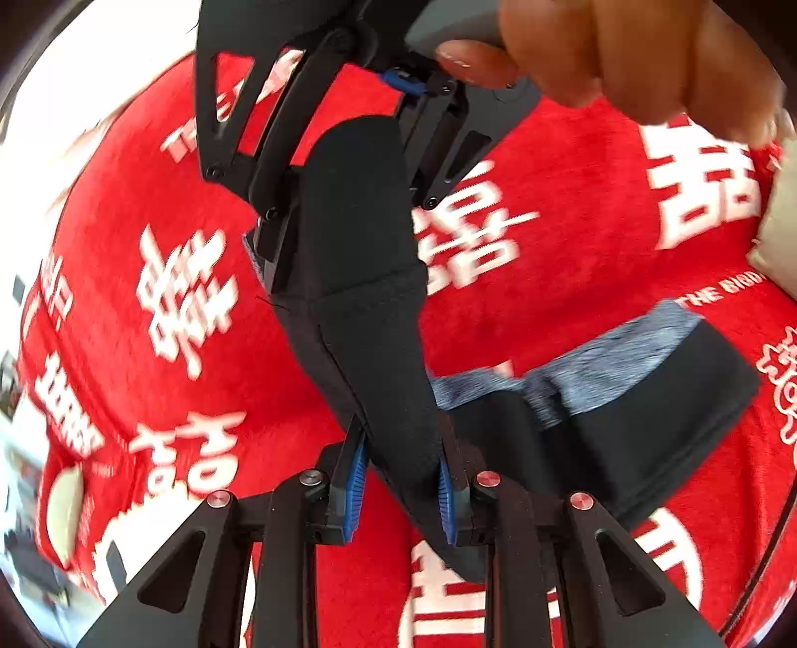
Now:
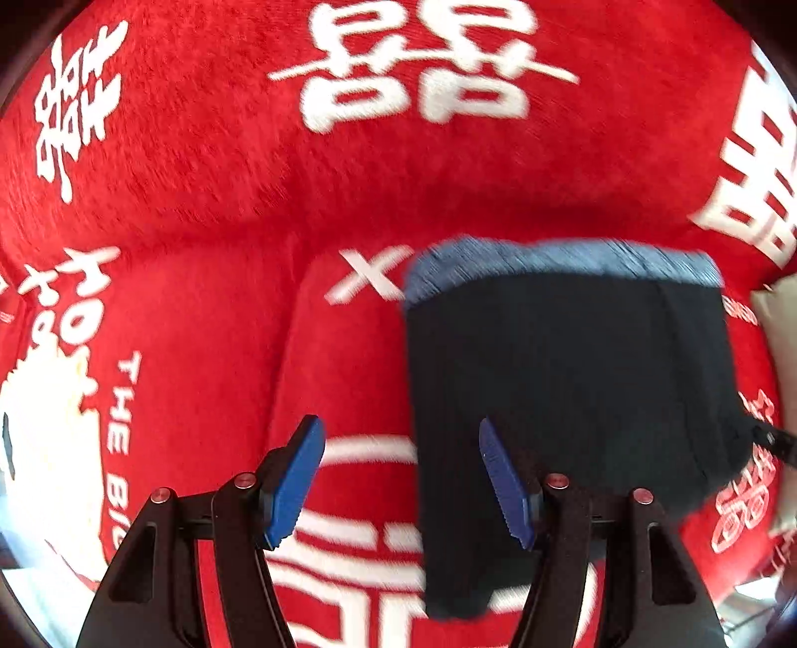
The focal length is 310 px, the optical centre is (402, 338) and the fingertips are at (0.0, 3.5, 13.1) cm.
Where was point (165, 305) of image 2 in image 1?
[297, 457]
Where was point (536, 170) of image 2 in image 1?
[535, 288]
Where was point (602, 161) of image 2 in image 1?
[573, 258]
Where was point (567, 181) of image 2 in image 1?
[556, 285]
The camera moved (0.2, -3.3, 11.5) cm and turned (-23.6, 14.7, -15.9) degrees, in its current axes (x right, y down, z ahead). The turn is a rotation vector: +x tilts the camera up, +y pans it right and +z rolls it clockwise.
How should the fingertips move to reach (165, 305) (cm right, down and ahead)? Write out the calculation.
Same point in image 1: (297, 457)
Lens distortion: too large to triangulate
Depth by eye ≈ 23.0 cm
Right of the camera ≈ -22.5 cm
Down from the camera ≈ -3.1 cm
From the fingertips = (right, down, depth) - fingertips = (-22.5, -3.1, 23.0) - (0.0, 3.5, 13.1) = (-22.5, -6.6, 9.9) cm
Between the fingers? no
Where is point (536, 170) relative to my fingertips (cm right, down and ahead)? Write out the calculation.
Same point in image 1: (535, 288)
Lens distortion: too large to triangulate
Depth by eye ≈ 17.4 cm
Right of the camera ≈ 9.1 cm
Down from the camera ≈ -11.4 cm
From the fingertips = (right, down, depth) - fingertips = (9.1, -11.4, 17.4) - (0.0, 3.5, 13.1) = (9.1, -14.9, 4.3) cm
Between the fingers? no
